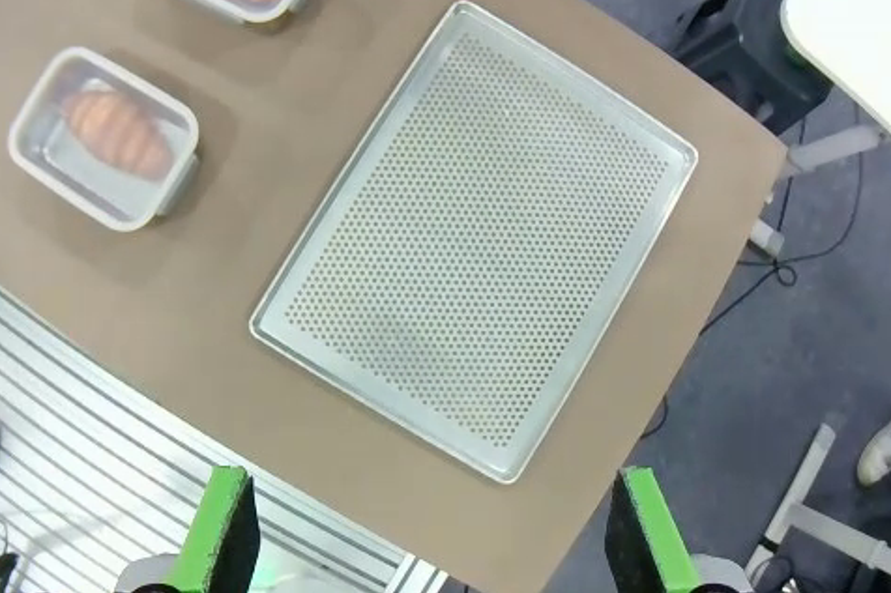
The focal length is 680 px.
the perforated tray seen at (452, 287) breadth - 30.7 centimetres.
depth at the perforated tray seen at (452, 287) - 66.4 centimetres.
